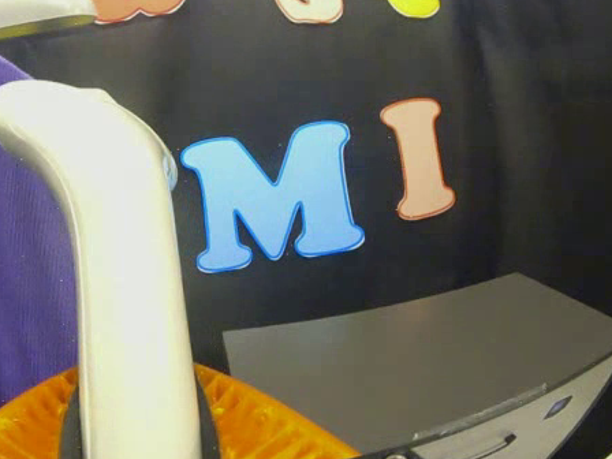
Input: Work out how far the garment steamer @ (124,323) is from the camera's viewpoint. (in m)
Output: 0.104 metres
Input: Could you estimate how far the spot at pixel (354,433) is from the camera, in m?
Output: 0.402 metres
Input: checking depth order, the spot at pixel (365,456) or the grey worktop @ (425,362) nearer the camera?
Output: the spot at pixel (365,456)
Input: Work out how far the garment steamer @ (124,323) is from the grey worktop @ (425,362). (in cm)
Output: 48.9 centimetres
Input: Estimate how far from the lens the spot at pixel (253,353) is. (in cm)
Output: 56.2 centimetres
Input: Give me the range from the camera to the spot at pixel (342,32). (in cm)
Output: 92.4 centimetres
